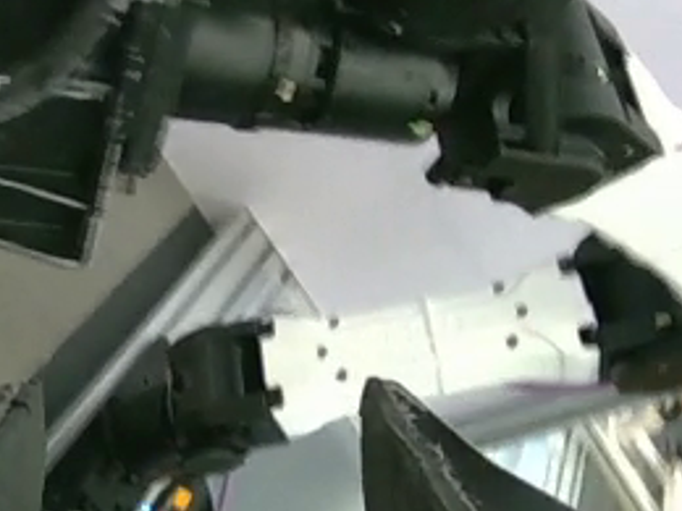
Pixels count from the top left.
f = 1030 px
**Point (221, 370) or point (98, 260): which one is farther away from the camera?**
Between point (221, 370) and point (98, 260), the object deeper in the scene is point (98, 260).

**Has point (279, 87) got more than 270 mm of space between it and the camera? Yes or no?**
yes

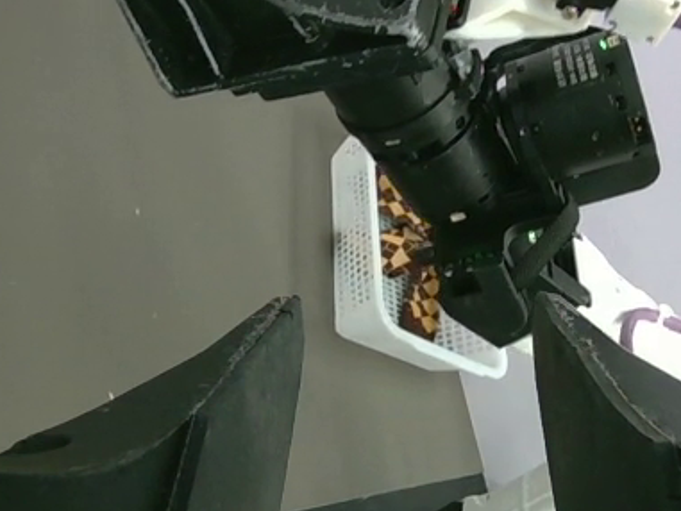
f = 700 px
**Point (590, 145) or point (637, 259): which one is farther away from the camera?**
Between point (590, 145) and point (637, 259), the object deeper in the scene is point (637, 259).

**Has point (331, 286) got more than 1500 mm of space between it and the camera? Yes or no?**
no

